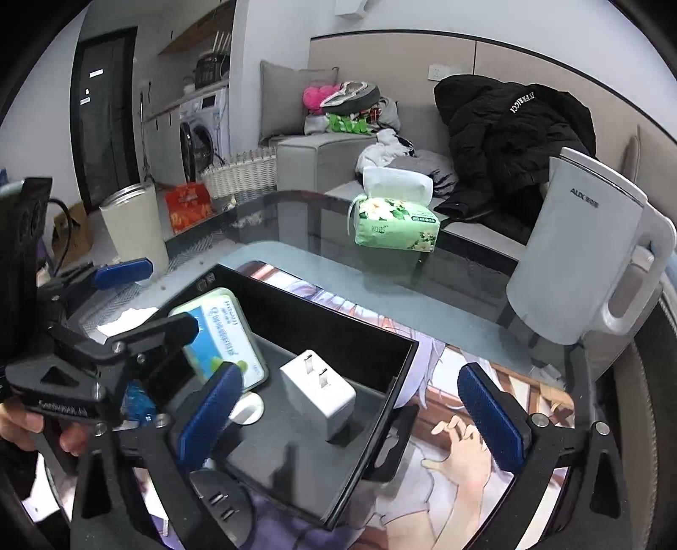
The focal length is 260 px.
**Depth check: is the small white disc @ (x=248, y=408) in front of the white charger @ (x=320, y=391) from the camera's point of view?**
no

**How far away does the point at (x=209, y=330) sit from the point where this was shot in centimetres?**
17.2

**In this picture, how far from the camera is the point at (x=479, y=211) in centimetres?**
70.4

